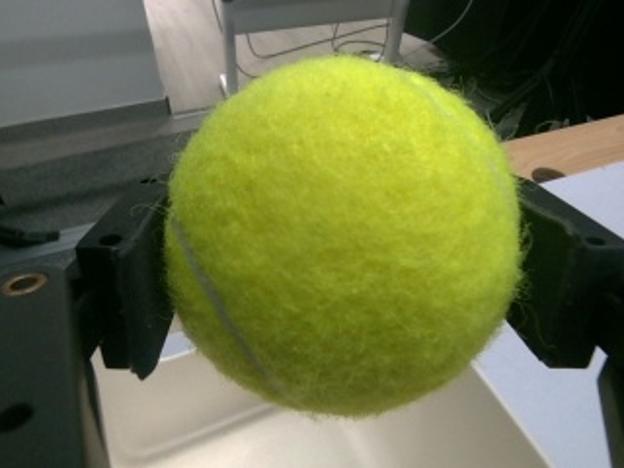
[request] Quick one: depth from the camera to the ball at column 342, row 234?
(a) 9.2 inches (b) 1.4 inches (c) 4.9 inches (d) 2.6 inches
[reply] d
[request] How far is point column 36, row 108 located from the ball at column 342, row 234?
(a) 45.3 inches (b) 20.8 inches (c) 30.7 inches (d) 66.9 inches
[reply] d
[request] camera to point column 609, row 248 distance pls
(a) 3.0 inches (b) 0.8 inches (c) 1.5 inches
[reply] a
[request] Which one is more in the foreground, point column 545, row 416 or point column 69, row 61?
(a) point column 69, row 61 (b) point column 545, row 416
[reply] b
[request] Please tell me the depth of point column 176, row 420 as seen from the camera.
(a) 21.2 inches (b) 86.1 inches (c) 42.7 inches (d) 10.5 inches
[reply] d
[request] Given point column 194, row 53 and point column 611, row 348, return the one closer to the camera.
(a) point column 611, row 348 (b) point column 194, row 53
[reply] a
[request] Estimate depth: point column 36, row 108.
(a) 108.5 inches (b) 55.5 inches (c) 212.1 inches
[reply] b
